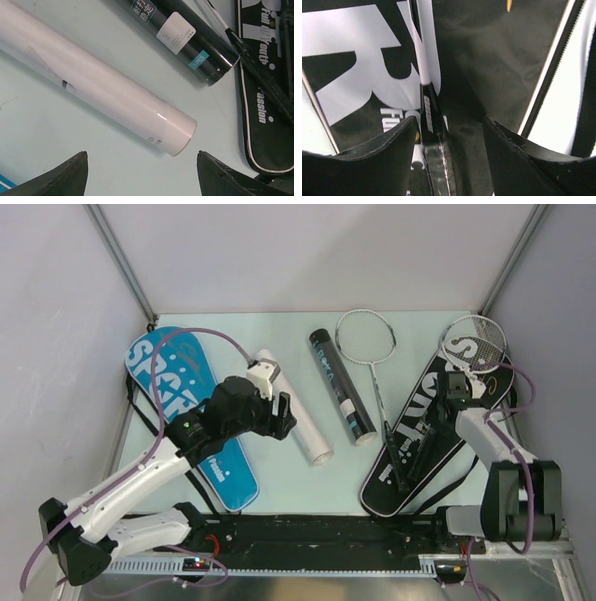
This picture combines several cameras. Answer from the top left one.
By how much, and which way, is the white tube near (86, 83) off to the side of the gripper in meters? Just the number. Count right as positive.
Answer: -0.08
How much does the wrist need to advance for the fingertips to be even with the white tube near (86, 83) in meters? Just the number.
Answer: 0.16
